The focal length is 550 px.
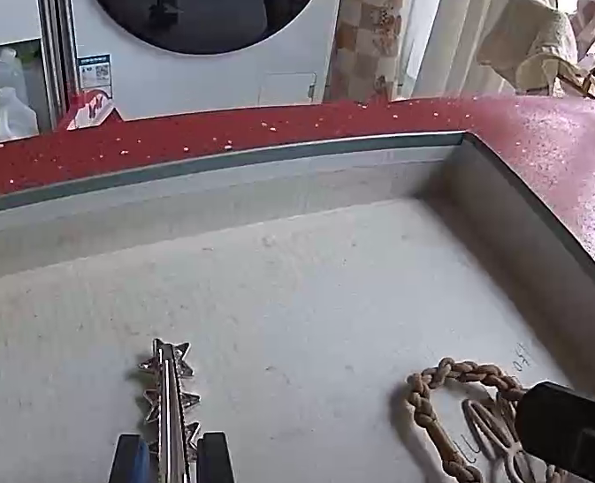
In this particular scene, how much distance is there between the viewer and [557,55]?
0.71 metres

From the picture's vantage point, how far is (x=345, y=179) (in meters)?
0.23

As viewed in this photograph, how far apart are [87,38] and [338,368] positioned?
3.195 ft

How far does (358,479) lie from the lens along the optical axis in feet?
0.49

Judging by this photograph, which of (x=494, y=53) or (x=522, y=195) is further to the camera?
(x=494, y=53)

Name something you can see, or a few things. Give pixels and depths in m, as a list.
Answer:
- silver star-studded hair clip (170, 432): 0.142 m

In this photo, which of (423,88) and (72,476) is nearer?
(72,476)

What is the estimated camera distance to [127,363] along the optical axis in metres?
0.16

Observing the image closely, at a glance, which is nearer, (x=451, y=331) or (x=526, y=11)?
(x=451, y=331)

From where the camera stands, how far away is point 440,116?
337mm

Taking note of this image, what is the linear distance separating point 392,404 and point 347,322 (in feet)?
0.12

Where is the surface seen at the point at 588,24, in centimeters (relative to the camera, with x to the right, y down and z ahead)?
(47.2, -34.6, 72.4)

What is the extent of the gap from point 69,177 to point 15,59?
2.980 ft

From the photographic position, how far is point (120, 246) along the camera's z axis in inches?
7.77

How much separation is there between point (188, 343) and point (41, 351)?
49mm

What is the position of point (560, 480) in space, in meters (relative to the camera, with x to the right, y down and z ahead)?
(0.089, 0.072, 0.150)

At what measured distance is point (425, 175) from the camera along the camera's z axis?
0.820 ft

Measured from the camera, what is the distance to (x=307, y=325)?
0.19 m
